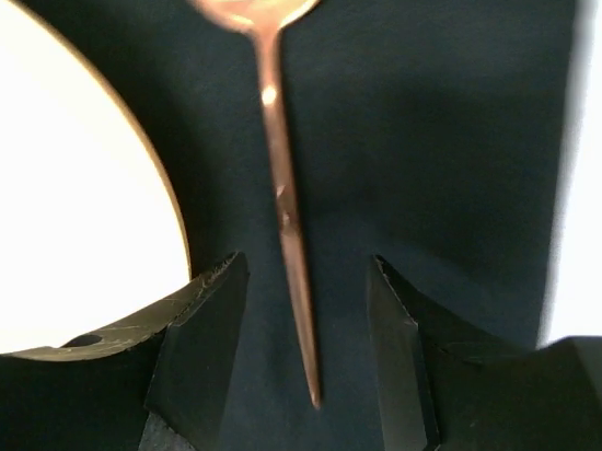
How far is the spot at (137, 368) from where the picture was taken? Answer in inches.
The range from the camera to the spot at (137, 368) is 2.5 in.
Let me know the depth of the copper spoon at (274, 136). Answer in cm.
In camera coordinates, the copper spoon at (274, 136) has a depth of 14.6 cm.
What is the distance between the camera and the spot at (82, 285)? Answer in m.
In camera coordinates, the spot at (82, 285) has a depth of 0.193 m.
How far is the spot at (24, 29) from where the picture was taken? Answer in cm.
The range from the camera to the spot at (24, 29) is 12.8 cm.
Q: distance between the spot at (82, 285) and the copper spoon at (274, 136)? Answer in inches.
A string stretched from the spot at (82, 285) to the copper spoon at (274, 136) would measure 4.5 in.
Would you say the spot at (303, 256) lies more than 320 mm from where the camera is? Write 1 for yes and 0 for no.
0
